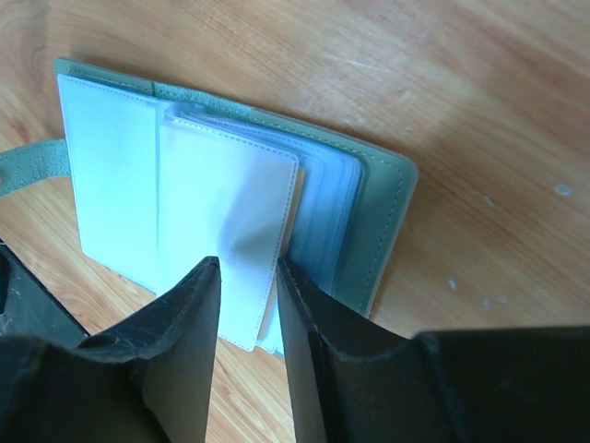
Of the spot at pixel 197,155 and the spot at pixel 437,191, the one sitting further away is the spot at pixel 197,155.
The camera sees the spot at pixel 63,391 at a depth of 3.2 centimetres.
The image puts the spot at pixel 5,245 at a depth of 27.8 centimetres.
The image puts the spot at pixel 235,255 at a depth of 15.3 centimetres.
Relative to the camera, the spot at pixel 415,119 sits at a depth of 11.5 centimetres.
